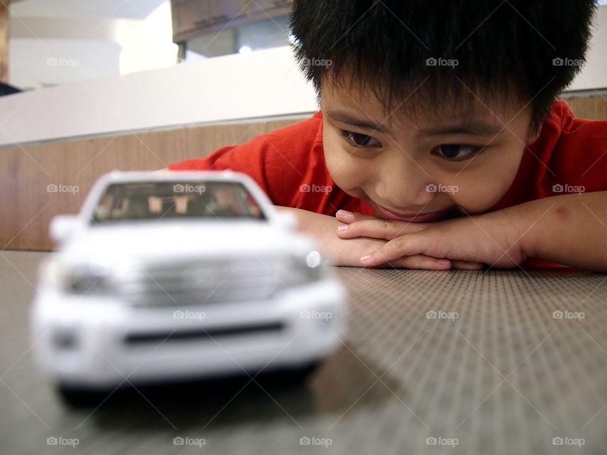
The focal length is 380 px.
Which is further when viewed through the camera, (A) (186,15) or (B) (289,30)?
(B) (289,30)

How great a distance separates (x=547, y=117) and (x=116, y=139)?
463 mm

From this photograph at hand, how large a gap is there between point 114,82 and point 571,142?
573 millimetres

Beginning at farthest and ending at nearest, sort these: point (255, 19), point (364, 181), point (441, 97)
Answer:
point (255, 19) → point (364, 181) → point (441, 97)

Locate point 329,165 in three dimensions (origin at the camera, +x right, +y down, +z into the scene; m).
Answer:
(0.03, -0.07, 0.46)

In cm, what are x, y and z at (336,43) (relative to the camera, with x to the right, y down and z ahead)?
(3, -15, 32)

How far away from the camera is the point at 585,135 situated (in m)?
0.51

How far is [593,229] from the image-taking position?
41 centimetres

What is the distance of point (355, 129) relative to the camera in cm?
36

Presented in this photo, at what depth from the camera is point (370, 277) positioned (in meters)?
0.32

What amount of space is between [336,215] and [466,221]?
6.6 inches

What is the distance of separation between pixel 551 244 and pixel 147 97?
0.49 m

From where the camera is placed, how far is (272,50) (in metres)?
0.68

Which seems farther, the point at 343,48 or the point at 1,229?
the point at 343,48

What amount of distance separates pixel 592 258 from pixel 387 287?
0.92ft

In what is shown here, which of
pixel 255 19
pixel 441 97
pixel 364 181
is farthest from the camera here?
pixel 255 19

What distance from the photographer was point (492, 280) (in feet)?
1.10

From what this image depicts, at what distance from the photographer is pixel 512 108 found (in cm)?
34

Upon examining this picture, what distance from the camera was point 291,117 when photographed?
761mm

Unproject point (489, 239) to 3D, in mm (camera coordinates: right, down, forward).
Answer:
(209, 14, 432)

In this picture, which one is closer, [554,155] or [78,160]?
[78,160]

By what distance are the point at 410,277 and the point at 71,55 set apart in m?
0.30

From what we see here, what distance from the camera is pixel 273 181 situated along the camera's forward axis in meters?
0.55
